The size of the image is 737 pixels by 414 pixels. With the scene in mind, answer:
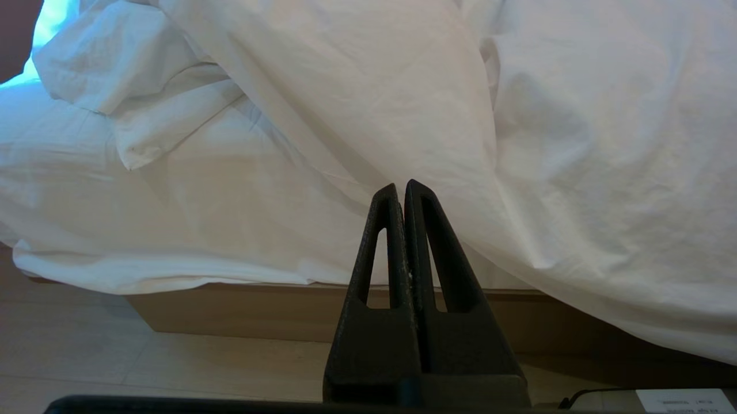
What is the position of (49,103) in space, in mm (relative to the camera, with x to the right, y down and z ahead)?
(-486, -164, 555)

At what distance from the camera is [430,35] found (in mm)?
358

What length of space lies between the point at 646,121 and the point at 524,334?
18.06 inches

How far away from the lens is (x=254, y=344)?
33.39 inches

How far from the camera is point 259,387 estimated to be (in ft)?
2.576

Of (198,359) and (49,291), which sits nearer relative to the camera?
(198,359)

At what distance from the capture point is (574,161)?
0.336 meters

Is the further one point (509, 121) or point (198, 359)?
point (198, 359)

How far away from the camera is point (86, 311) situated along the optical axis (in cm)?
97.0

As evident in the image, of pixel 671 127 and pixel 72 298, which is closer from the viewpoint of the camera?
pixel 671 127

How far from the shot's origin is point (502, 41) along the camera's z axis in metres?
0.389

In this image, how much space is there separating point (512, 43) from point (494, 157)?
0.422 ft

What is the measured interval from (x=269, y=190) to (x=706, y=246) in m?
0.474

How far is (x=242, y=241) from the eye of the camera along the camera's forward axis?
0.558 metres

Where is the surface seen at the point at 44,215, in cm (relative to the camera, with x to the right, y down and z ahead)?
(-52.5, 0.6, 59.1)

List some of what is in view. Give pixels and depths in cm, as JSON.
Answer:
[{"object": "bed", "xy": [241, 310], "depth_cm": 75.5}]

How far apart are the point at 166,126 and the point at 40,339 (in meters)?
0.860

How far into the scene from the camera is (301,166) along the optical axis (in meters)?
0.461
